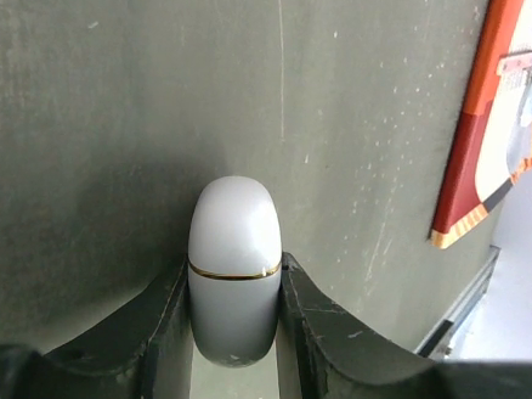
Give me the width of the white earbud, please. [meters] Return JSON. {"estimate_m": 0.025}
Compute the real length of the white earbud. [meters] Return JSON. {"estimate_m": 0.053}
